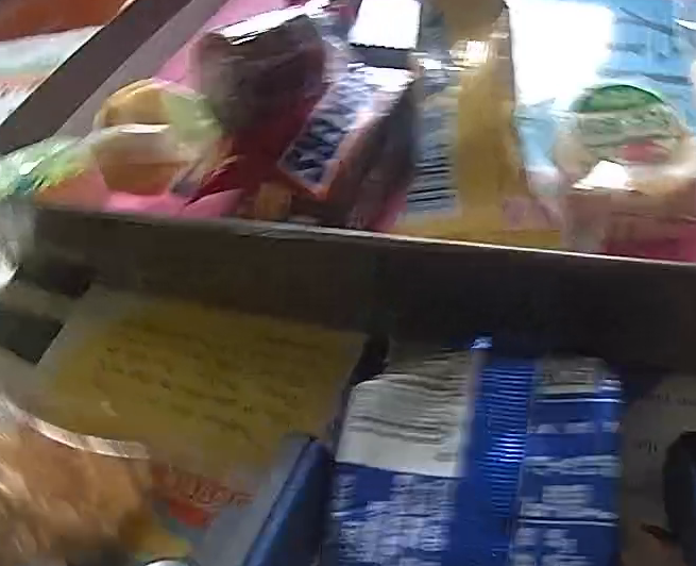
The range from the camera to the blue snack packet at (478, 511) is 4 inches.
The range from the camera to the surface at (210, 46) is 6 inches.
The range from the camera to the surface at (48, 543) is 5 inches.
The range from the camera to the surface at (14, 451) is 5 inches.
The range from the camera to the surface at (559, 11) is 9 inches.
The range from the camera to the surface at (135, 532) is 5 inches.
